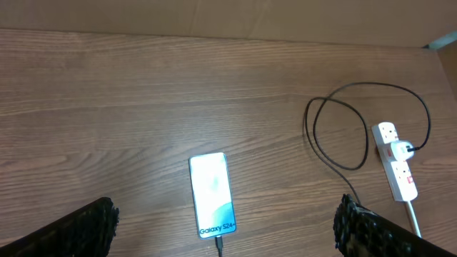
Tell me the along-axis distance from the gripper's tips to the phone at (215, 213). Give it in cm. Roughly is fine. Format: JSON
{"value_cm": 27}
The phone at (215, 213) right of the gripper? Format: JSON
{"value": false}
